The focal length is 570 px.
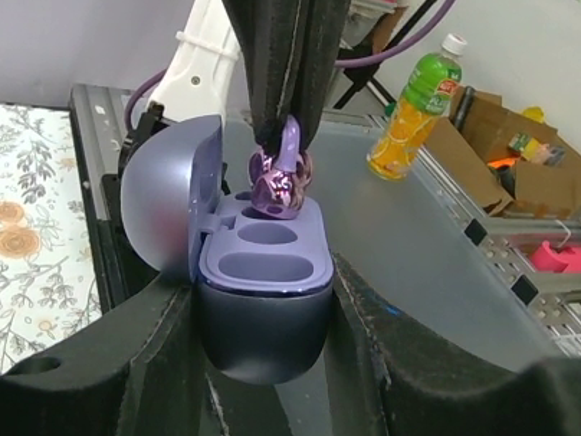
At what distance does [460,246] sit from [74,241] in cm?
50.0

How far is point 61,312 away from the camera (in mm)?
458

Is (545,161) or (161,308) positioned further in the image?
(545,161)

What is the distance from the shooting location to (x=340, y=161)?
83.2cm

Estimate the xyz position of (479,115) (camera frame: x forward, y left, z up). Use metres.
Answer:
(2.270, -0.759, 0.412)

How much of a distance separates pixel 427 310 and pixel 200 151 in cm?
56.7

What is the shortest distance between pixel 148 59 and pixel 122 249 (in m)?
0.315

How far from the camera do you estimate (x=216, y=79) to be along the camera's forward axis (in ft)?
1.468

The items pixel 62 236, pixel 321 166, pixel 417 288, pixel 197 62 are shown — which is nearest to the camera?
pixel 197 62

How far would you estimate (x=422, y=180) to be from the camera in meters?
0.882

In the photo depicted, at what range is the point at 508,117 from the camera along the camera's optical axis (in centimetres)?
212.0

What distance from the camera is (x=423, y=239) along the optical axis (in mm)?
751

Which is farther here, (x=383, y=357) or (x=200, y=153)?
(x=200, y=153)

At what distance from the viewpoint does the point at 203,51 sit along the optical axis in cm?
44.2

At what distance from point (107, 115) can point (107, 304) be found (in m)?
0.310

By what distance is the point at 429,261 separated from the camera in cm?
71.7

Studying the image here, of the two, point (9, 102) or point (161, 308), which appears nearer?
point (161, 308)

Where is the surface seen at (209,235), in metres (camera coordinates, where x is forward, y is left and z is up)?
(0.122, 0.018, -0.004)

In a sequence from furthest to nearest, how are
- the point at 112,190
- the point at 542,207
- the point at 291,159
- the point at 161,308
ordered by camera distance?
the point at 542,207 > the point at 112,190 > the point at 291,159 > the point at 161,308

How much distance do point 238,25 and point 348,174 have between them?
2.176ft

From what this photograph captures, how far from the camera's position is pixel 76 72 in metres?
0.703

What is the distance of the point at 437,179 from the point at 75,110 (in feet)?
1.829

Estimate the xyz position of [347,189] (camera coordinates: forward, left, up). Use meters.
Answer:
(0.779, -0.078, 0.040)
